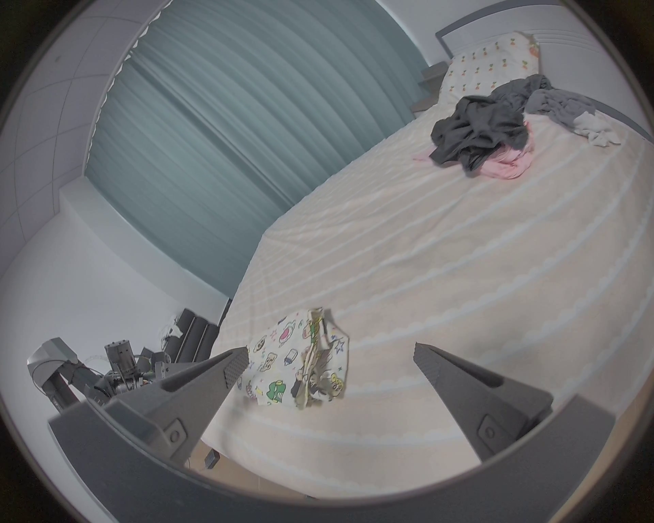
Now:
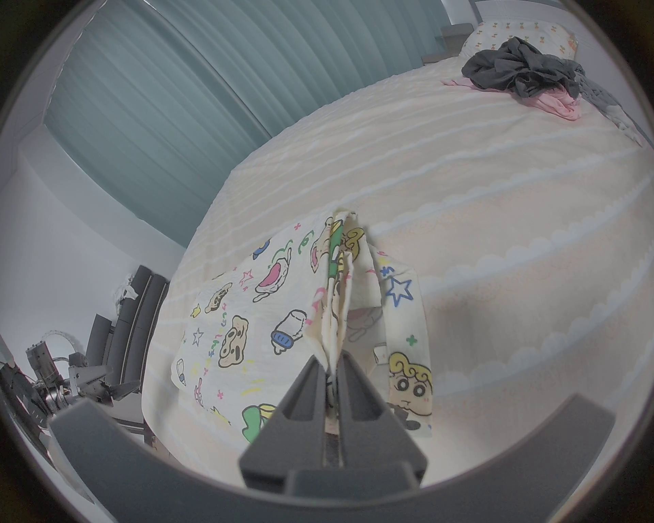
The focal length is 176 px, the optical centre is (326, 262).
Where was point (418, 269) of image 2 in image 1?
[350, 336]
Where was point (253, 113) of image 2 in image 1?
[275, 184]
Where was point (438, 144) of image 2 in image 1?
[384, 247]
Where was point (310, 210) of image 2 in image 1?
[311, 295]
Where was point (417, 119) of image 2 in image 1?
[381, 215]
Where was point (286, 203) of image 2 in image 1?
[300, 285]
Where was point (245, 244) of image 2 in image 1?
[276, 311]
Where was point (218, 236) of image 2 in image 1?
[258, 300]
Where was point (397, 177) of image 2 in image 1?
[355, 277]
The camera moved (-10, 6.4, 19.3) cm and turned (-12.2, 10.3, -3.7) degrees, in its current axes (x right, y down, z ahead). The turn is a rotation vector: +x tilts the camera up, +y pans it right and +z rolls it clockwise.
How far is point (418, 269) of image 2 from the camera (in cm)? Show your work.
Match in image 1: (350, 336)
Lens distortion: too large to triangulate
Estimated depth ≈ 14.2 cm
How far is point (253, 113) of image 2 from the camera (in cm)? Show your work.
Match in image 1: (275, 184)
Lens distortion: too large to triangulate
Estimated depth ≈ 95.5 cm
